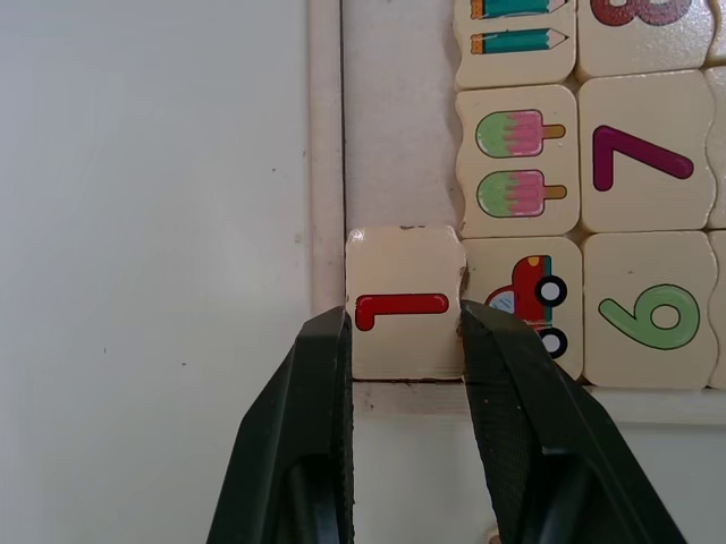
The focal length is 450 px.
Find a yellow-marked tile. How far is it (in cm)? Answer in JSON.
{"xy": [647, 180], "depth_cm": 9.9}
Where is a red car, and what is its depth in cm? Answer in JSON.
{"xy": [535, 291], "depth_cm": 10.3}
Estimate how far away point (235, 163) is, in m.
0.119
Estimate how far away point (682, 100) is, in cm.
9.8
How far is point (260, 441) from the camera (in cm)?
6.3
